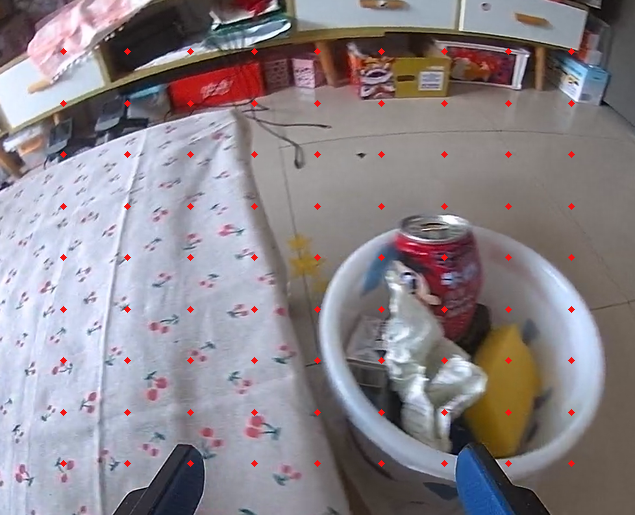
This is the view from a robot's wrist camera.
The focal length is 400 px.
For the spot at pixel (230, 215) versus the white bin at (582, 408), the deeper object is the spot at pixel (230, 215).
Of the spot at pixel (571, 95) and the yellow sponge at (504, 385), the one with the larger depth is the spot at pixel (571, 95).
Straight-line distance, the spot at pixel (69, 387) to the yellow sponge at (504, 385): 27.9 centimetres.
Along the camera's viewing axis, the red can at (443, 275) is 24.1 centimetres out.
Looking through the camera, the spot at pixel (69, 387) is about 20.3 centimetres away.
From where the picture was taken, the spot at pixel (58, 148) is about 96.5 centimetres away.
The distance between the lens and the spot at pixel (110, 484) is 16.1 centimetres.
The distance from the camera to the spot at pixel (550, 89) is 123.2 centimetres.
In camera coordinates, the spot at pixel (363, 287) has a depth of 27.5 centimetres.
